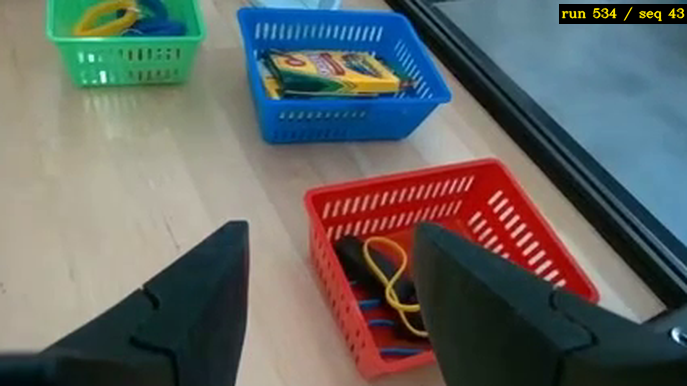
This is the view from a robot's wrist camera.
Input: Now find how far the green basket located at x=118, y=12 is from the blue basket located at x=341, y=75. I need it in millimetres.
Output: Roughly 213 millimetres.
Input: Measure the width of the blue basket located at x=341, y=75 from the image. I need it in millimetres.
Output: That'd be about 155 millimetres.
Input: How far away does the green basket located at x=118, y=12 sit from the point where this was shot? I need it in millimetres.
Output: Roughly 475 millimetres from the viewpoint.
